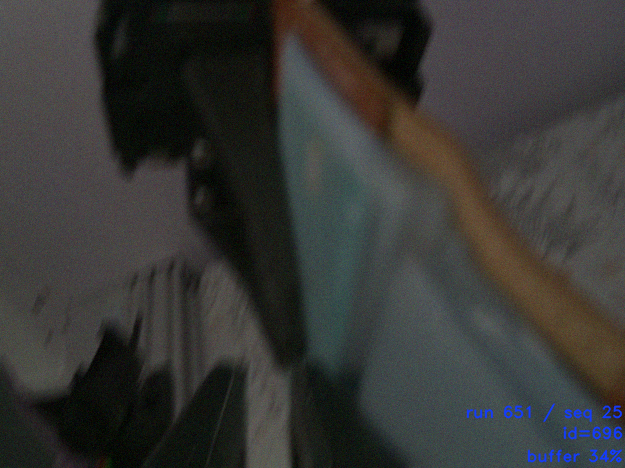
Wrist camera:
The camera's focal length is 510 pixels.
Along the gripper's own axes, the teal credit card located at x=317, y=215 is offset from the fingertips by one centimetre right, three centimetres up and two centimetres forward.
